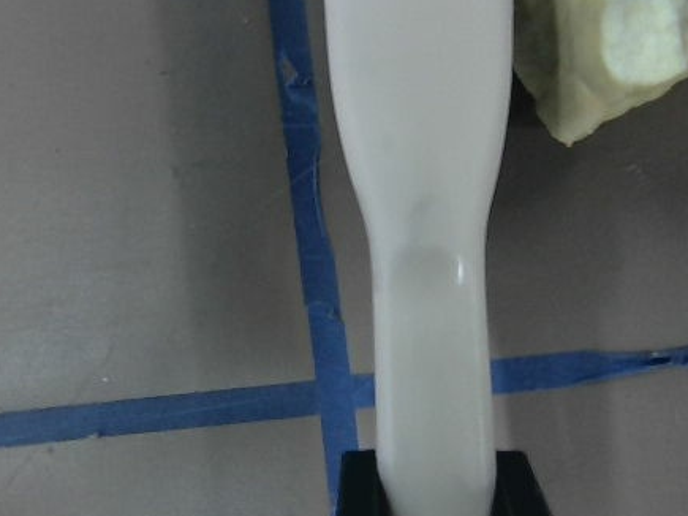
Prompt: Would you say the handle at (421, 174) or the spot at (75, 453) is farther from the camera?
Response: spot at (75, 453)

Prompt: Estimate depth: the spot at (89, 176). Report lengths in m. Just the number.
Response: 0.211

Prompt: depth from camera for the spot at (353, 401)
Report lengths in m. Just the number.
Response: 0.212

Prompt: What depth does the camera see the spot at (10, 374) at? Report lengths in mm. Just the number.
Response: 217

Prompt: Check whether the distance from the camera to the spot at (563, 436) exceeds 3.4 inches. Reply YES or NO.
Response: YES.

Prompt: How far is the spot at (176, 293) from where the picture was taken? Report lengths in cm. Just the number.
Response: 21.2

